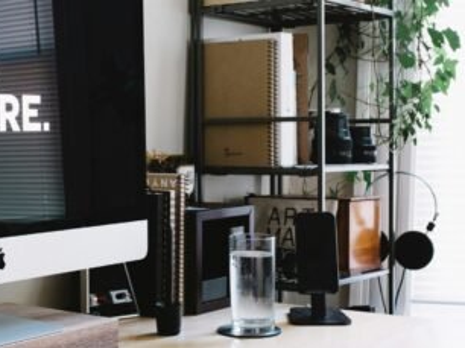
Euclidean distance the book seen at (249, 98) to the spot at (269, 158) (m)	0.1
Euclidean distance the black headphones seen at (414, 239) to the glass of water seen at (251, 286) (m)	0.7
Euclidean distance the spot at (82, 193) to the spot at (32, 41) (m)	0.2
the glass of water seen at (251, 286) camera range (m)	2.1
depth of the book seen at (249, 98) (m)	2.5
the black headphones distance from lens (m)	2.7
